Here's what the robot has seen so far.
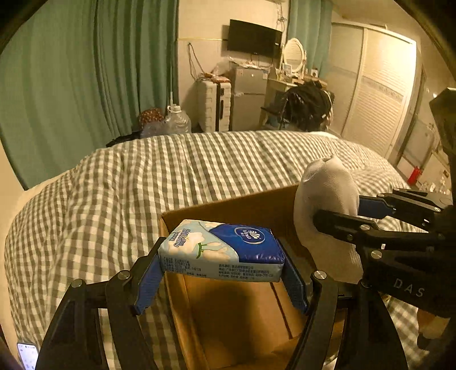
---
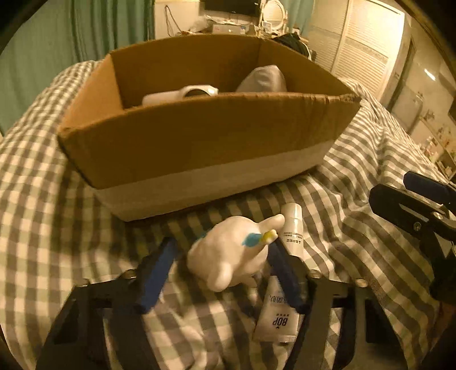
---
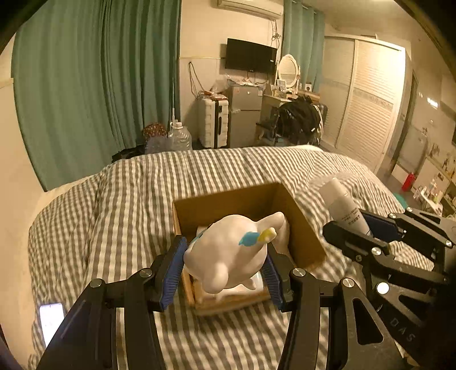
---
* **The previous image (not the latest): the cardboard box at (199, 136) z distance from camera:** 7.8 centimeters
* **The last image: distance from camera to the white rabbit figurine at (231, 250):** 9.2 centimeters
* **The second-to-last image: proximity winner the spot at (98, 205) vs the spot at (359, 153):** The spot at (98, 205)
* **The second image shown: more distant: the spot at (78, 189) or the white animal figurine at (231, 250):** The spot at (78, 189)
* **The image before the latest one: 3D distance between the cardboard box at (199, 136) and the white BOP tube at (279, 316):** 13.0 centimeters
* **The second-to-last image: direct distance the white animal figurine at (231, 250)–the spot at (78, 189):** 13.9 centimeters
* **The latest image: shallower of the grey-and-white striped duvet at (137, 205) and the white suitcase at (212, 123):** The grey-and-white striped duvet
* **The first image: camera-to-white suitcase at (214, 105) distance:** 162.1 centimeters
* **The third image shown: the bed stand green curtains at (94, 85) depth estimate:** 117.4 centimeters
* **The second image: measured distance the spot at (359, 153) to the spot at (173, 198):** 22.0 centimeters
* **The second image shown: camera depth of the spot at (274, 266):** 9.1 centimeters
